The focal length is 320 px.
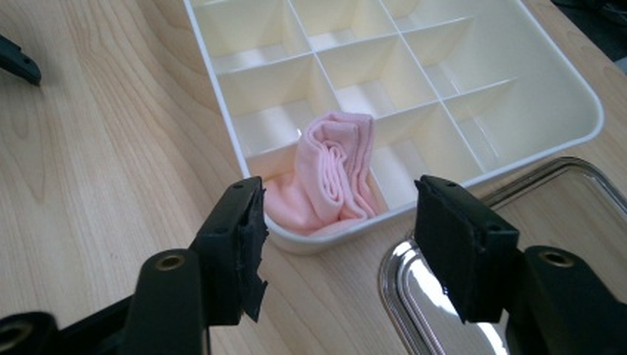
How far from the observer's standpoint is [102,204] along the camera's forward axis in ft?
0.666

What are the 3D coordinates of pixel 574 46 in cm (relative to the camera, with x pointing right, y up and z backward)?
(25.1, 12.6, -30.7)

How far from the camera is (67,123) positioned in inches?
8.68

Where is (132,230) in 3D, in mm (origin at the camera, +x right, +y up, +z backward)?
(-113, -33, -199)

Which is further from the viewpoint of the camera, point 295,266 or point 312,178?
point 295,266

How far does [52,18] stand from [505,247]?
338mm

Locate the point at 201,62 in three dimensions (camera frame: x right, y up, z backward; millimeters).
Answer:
(-87, 90, -251)

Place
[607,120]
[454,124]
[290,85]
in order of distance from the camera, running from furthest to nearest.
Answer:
1. [607,120]
2. [290,85]
3. [454,124]

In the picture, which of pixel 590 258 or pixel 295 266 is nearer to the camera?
pixel 295 266

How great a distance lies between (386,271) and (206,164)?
140mm

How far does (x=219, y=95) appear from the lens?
15.2 centimetres

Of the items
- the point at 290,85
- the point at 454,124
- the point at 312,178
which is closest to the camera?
the point at 312,178

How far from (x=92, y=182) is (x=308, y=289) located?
155 millimetres

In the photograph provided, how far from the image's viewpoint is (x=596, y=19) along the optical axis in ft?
4.297

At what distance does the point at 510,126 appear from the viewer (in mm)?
229

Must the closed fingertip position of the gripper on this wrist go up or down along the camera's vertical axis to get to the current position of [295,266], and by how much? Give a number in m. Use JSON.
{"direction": "down", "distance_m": 0.050}

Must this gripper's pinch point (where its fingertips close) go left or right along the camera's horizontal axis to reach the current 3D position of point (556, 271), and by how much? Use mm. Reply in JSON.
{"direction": "right", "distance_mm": 38}

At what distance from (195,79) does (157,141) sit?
0.189 ft

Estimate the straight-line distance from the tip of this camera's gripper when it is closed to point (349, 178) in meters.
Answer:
0.065

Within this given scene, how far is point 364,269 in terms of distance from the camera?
0.206 m

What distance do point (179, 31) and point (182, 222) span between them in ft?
0.523

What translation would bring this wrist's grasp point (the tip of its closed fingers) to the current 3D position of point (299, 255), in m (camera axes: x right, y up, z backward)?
(-0.017, -0.043, -0.093)

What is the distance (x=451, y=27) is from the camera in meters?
0.234

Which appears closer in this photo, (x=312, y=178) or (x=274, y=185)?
(x=312, y=178)

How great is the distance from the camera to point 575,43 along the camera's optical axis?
0.308 metres

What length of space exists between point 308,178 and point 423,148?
0.337 feet

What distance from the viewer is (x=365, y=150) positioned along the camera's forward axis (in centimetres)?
17.8
